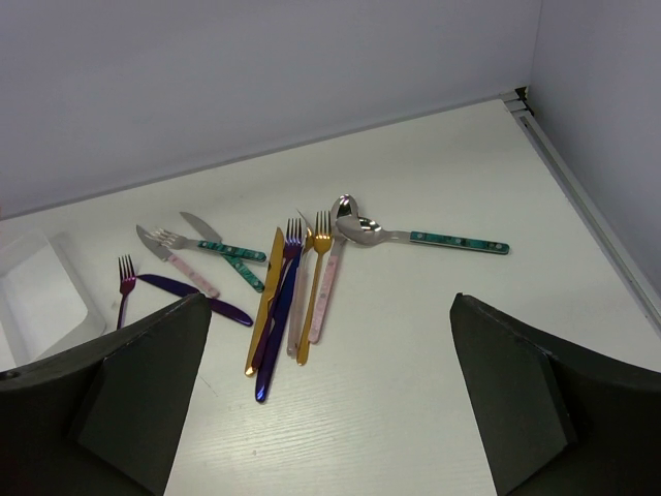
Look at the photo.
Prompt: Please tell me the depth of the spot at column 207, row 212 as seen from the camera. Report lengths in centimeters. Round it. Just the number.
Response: 64

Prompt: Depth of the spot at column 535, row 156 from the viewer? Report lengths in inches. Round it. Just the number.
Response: 22

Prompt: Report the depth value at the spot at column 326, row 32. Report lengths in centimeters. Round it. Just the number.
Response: 57

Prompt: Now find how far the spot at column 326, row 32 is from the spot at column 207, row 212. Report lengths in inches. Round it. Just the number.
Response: 13

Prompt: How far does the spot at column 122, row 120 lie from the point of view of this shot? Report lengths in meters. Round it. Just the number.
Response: 0.65

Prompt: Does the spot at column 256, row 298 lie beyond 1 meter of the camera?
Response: Nope.

